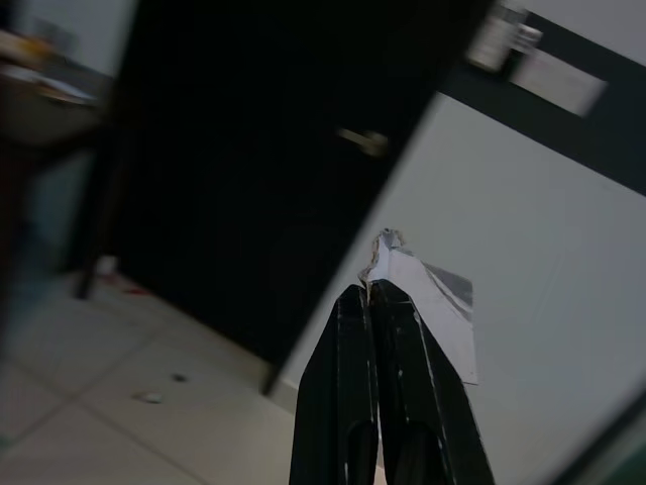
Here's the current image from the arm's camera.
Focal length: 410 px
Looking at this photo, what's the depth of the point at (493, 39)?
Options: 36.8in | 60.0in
36.8in
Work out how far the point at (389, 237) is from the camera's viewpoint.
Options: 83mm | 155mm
155mm
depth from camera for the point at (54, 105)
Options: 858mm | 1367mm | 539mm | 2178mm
858mm
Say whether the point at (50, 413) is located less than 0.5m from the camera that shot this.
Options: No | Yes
No
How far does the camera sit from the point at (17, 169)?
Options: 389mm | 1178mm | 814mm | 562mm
814mm
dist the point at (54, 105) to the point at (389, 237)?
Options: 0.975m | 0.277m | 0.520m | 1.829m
0.975m
